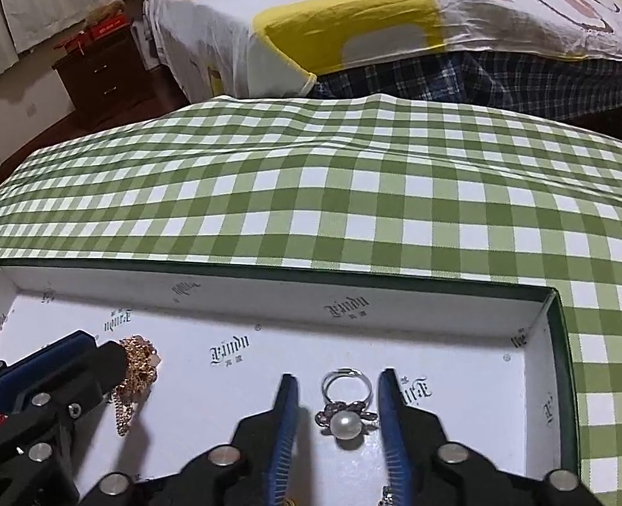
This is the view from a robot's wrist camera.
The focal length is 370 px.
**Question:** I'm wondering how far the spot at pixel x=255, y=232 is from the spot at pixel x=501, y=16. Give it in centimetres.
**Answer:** ~46.6 cm

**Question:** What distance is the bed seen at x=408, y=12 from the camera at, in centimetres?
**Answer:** ~34.2 cm

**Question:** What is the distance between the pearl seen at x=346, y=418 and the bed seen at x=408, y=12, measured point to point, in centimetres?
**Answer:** ~40.9 cm

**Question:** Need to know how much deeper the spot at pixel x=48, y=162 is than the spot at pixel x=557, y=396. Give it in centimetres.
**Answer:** ~33.5 cm

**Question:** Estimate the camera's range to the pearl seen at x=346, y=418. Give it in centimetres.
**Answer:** ~11.6 cm

